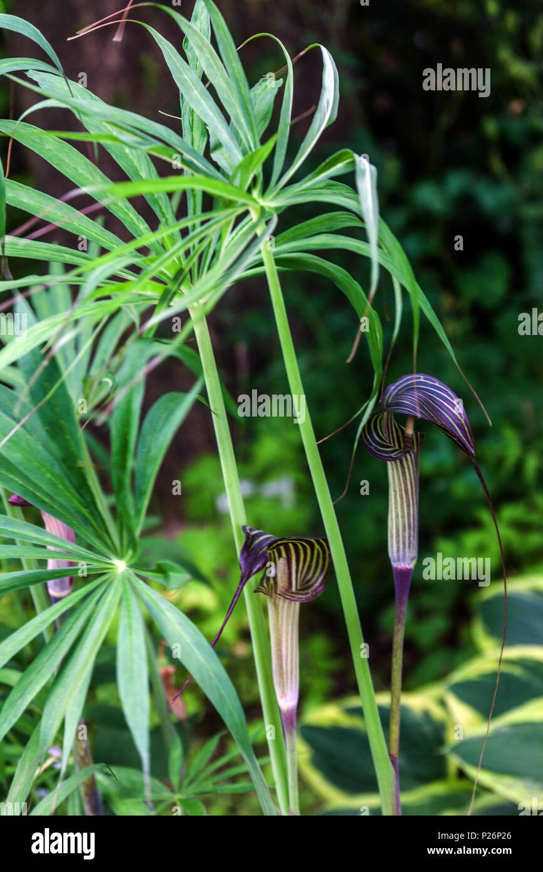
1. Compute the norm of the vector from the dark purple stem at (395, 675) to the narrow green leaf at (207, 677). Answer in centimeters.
It's about 12.5 cm.
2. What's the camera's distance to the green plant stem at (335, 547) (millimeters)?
I'd estimate 513 mm.
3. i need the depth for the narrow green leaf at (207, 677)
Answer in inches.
Looks like 18.0 in.
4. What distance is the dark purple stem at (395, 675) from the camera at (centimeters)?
The camera is 52.6 cm from the dark purple stem at (395, 675).
